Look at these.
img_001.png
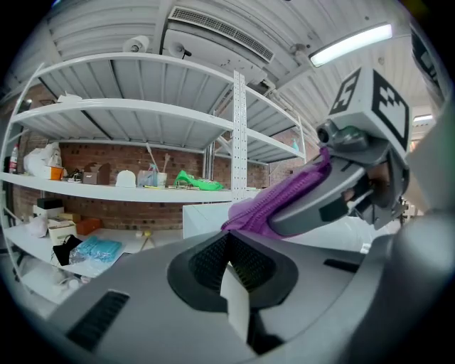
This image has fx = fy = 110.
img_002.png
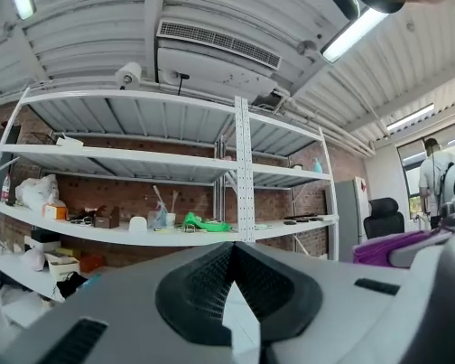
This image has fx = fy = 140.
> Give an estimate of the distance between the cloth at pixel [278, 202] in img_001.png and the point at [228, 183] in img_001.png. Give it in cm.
125.9 cm
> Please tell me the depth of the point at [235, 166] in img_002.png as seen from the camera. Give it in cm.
81.9 cm
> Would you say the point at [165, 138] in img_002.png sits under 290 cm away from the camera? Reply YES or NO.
YES
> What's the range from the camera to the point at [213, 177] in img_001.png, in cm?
115.3 cm
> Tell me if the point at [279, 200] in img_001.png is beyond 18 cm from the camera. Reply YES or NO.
NO
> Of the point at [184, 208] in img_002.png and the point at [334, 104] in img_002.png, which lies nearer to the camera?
the point at [184, 208] in img_002.png
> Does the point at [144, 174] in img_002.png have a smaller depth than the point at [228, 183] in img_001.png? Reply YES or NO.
YES
